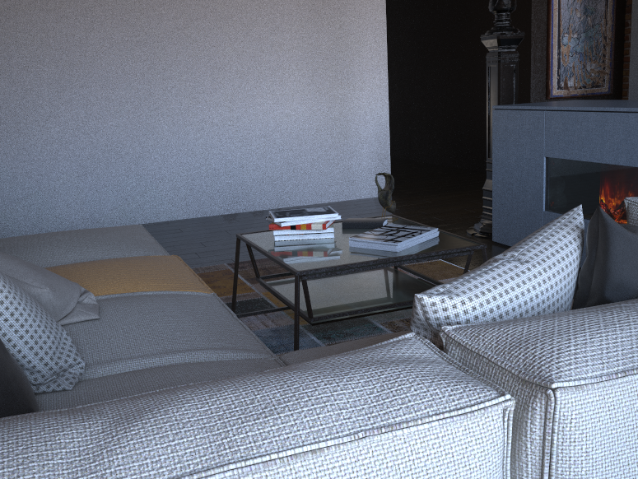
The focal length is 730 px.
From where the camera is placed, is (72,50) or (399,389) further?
(72,50)

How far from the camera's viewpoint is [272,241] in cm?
297

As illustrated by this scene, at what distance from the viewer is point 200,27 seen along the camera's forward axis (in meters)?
5.74

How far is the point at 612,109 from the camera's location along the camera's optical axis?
348 centimetres

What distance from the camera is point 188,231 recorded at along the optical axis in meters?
5.42

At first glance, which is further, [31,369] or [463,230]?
[463,230]

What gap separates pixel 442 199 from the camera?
6.25m

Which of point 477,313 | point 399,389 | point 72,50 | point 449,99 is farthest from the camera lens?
point 449,99

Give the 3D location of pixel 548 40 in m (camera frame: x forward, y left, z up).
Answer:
(6.91, -2.16, 1.87)

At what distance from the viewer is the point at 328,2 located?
239 inches

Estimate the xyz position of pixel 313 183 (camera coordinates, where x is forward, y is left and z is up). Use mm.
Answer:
(6321, 50, 488)

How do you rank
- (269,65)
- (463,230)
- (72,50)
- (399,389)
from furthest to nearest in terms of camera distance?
(269,65), (72,50), (463,230), (399,389)

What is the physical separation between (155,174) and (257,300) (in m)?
2.61

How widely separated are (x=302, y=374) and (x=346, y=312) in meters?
1.69

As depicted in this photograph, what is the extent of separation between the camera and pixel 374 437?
0.83 metres

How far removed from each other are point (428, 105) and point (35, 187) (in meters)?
4.90

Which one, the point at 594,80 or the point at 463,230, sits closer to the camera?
the point at 463,230

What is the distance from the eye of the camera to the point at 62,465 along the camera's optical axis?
766 millimetres

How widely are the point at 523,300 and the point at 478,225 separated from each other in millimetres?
3688

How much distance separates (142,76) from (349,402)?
5.18 meters

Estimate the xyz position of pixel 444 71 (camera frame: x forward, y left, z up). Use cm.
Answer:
(834, -143, 191)

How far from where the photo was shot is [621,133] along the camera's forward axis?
3450 mm

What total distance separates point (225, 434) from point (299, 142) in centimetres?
549
